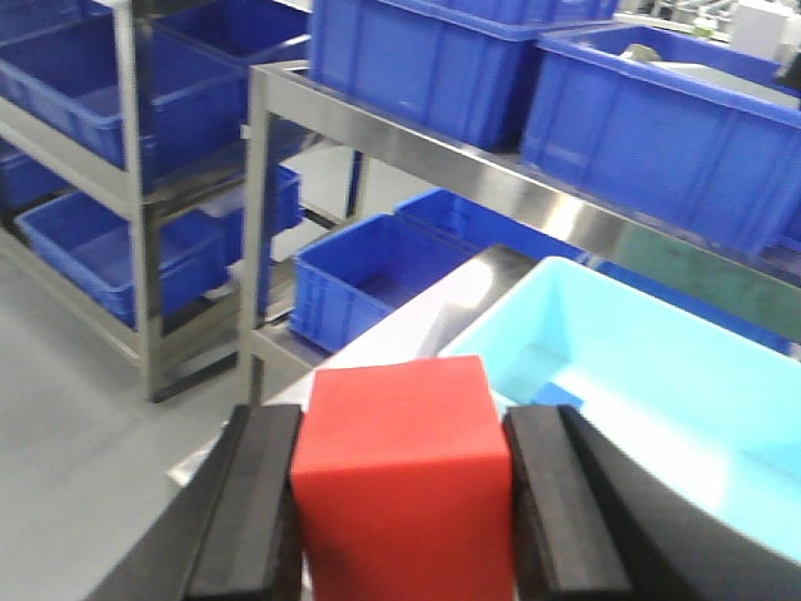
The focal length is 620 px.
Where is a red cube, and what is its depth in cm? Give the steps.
Location: (402, 466)
Opposite edges: (293, 483), (511, 478)
Size in pixels = √((511 - 293)² + (483 - 478)²) = 218 px
Physical size ≈ 3.3 cm
Distance from the camera = focal length · physical size / size in pixels = 620 · 3.3 / 218 = 9.4 cm
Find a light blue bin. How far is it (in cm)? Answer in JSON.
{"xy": [693, 400], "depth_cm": 57.7}
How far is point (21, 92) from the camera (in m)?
1.35
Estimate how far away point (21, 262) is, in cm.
173.4
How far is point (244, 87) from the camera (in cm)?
139.5
